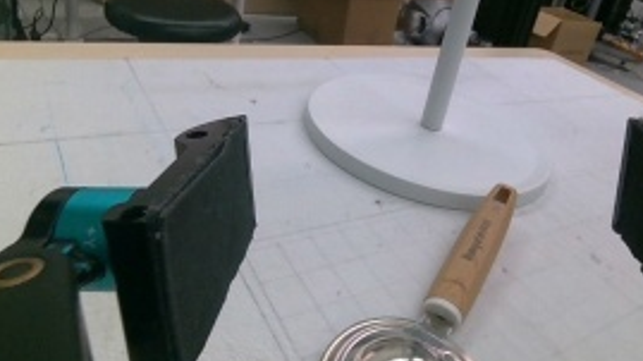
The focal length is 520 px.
To slide the handle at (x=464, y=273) to the nearest side edge of the photo, which way should it move, left or right?
right
Suppose a toy car drives from the handle straight to the photo's right side. Does it have to cross the middle of the photo?
no
